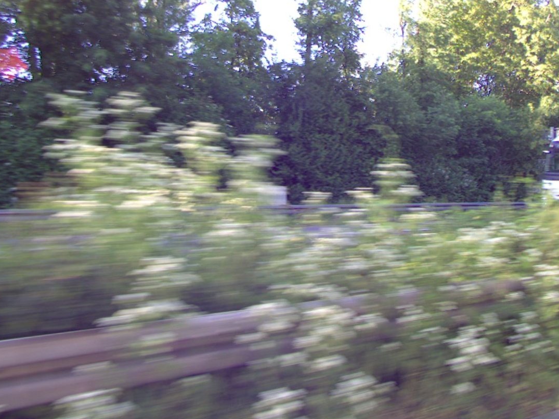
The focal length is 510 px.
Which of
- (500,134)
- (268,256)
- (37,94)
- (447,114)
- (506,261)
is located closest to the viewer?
(268,256)

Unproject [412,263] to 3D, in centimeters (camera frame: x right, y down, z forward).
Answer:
(95, 37, 371)

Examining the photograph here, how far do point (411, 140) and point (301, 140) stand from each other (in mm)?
6810

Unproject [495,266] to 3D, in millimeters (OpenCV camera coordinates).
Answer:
(1622, 407, 3892)

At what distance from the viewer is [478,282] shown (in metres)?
3.41

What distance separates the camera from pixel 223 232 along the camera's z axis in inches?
114

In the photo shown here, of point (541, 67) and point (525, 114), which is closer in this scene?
point (525, 114)

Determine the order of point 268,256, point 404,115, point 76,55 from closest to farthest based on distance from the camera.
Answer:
1. point 268,256
2. point 76,55
3. point 404,115

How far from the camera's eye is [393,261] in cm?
305

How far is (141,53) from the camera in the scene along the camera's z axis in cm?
1879

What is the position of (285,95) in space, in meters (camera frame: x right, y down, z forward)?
(0.29, -5.03, 23.32)

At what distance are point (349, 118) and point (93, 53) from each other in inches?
489

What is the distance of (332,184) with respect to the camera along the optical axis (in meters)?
23.2

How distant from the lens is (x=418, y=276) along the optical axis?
356 centimetres

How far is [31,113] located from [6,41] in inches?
107

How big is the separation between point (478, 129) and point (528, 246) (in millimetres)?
26204

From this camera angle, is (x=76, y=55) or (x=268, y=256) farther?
(x=76, y=55)

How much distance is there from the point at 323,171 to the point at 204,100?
248 inches

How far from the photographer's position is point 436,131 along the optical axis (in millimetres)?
26108

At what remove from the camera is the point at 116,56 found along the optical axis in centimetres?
1792

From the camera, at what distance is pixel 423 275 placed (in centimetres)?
331

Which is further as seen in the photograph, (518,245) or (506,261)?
(518,245)

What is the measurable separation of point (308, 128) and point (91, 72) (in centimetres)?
969
